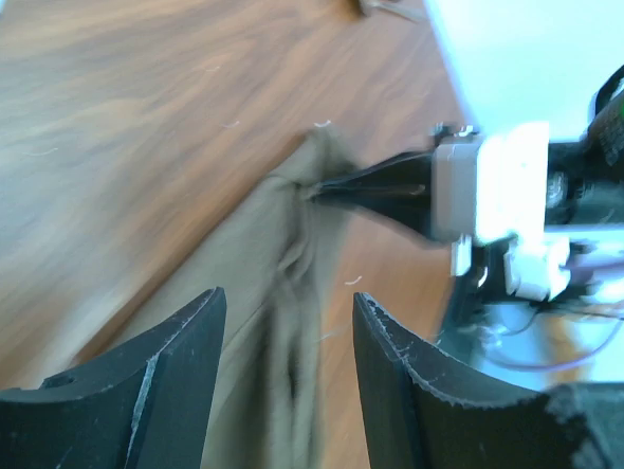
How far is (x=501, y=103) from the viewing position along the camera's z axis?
0.70 metres

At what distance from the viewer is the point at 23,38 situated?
18.7 centimetres

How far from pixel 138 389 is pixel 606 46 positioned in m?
0.74

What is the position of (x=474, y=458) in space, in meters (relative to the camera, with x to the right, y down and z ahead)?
(0.021, 0.028, 0.052)

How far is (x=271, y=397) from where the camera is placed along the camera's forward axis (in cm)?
27.3

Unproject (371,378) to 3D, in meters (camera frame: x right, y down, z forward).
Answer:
(0.016, 0.038, 0.108)

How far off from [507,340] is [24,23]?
651 millimetres

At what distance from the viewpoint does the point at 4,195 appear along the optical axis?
0.18 metres

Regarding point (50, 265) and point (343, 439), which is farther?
point (343, 439)

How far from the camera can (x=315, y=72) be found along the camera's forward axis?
1.148 ft

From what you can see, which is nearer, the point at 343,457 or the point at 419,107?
the point at 343,457

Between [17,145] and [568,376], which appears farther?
[568,376]

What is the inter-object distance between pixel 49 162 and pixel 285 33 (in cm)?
21.0

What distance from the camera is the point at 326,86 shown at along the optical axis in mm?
358

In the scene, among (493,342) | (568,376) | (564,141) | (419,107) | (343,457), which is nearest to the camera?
(564,141)

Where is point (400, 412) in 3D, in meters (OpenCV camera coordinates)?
(0.017, 0.033, 0.077)

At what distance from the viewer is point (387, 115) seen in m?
0.44

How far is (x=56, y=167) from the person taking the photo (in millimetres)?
192

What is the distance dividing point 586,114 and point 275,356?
655 mm

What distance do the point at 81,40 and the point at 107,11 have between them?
2.5cm

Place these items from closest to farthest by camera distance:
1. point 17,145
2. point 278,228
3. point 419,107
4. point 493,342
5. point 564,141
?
point 17,145 → point 564,141 → point 278,228 → point 419,107 → point 493,342

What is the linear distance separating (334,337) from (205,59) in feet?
0.74

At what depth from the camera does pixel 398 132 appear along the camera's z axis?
0.45 metres
